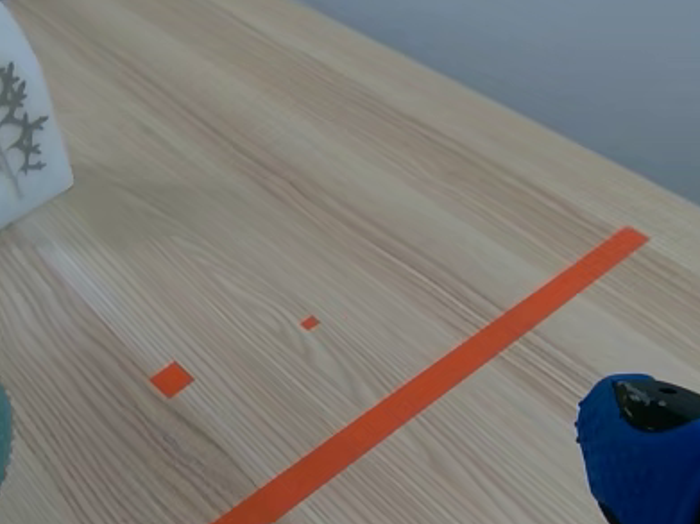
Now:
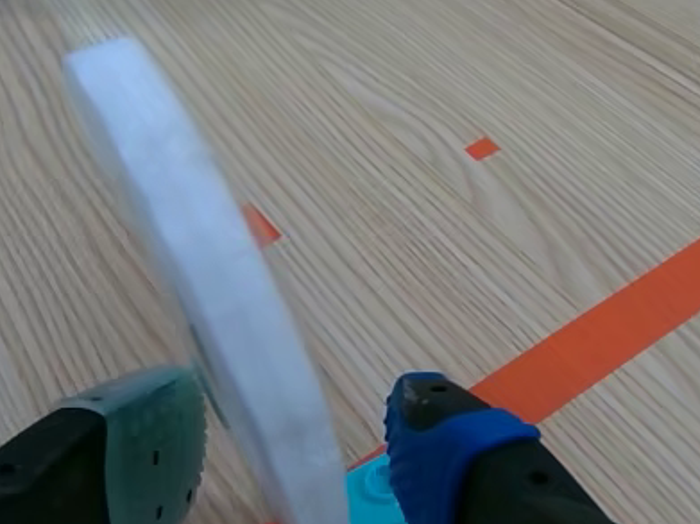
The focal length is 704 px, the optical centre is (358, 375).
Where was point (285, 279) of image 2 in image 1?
[200, 404]
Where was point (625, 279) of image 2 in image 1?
[388, 391]
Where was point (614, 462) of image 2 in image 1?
[382, 486]
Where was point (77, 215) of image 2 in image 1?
[68, 374]
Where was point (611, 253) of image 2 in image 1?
[381, 378]
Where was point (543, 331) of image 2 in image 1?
[344, 423]
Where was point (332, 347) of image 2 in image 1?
[229, 440]
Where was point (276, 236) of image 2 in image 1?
[192, 380]
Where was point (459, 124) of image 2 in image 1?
[296, 308]
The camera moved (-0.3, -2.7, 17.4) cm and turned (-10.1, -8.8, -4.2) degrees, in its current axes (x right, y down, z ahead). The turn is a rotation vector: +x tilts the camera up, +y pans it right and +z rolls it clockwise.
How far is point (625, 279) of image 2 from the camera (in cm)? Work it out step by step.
Same point in image 1: (388, 391)
Lens distortion: small
With the camera's turn undone = (388, 391) rotated by (10.1, 8.8, 4.2) degrees = (502, 271)
Parallax in x = 502 − 625 = -123 px
Pixels from centre = 502 − 358 = 144 px
Depth = (focal length × move right − pixels from centre × move ahead) ÷ parallax = (704 × (-0.3) − 144 × 17.4) ÷ (-123) = (-211.2 − 2505.6) ÷ (-123) = -2716.8 ÷ (-123) = 22.1 cm
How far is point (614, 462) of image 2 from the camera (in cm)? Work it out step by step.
Same point in image 1: (382, 486)
Lens distortion: small
With the camera's turn undone = (382, 486) rotated by (10.1, 8.8, 4.2) degrees = (487, 367)
Parallax in x = 487 − 614 = -127 px
Pixels from centre = 487 − 358 = 129 px
Depth = (focal length × move right − pixels from centre × move ahead) ÷ parallax = (704 × (-0.3) − 129 × 17.4) ÷ (-127) = (-211.2 − 2244.6) ÷ (-127) = -2455.8 ÷ (-127) = 19.3 cm
